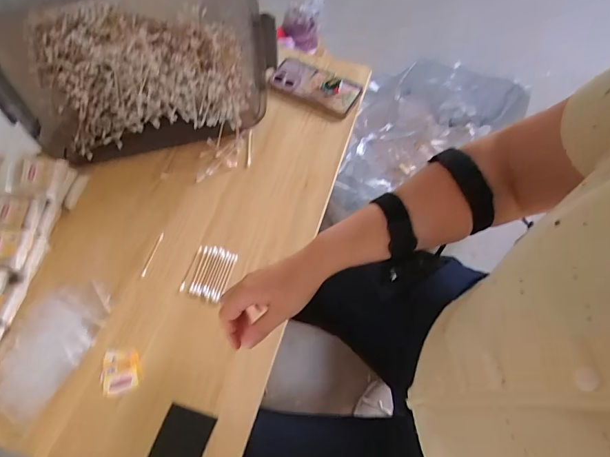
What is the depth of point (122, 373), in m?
0.52
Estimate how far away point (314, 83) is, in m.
0.71
